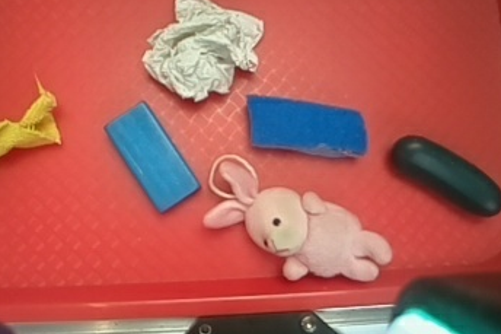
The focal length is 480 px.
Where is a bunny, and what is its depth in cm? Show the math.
Position in the image: (321, 239)
Edge pixels: (210, 186), (376, 276)
Size in the image = √((376 − 210)² + (276 − 186)²) = 189 px
Actual size ≈ 11.0 cm
Depth = focal length × actual size ÷ size in the image = 480 × 11.0 ÷ 189 = 27.9 cm
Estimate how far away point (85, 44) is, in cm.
30.1
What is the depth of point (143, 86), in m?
0.299
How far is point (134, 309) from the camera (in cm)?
27.3
